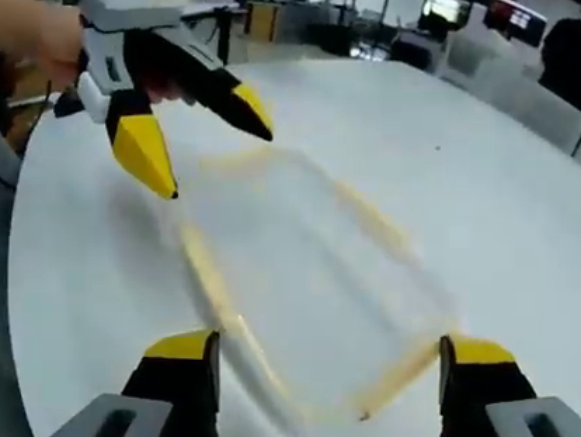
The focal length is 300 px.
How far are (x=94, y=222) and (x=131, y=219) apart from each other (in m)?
0.041

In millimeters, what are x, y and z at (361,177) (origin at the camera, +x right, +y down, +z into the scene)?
(83, -48, 340)

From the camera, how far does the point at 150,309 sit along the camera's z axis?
0.633 ft

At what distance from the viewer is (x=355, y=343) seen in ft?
0.626

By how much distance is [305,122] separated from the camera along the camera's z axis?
43.4 centimetres

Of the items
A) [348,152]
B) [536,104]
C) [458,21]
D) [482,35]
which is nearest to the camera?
[348,152]

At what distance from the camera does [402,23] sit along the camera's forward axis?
4.148 metres

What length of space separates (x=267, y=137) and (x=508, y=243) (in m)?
0.292

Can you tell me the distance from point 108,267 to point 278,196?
0.580ft

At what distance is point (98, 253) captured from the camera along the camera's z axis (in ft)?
0.724

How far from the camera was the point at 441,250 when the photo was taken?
263mm

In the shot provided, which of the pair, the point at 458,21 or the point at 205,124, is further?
the point at 458,21

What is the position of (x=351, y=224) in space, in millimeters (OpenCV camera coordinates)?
(58, 5, 279)

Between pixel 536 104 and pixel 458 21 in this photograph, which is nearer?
pixel 536 104

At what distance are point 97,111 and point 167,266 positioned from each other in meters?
0.131

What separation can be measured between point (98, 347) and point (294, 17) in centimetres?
541.4

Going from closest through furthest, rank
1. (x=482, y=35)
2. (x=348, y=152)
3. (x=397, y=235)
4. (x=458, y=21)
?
(x=397, y=235) < (x=348, y=152) < (x=482, y=35) < (x=458, y=21)

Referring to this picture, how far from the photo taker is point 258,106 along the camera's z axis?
0.695ft

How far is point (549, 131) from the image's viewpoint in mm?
680

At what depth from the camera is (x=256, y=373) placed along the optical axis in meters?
0.170

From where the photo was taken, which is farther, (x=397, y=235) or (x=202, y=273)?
(x=397, y=235)

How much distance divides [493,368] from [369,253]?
0.190 m

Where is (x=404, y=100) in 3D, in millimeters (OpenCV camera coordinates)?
(254, -267, 599)
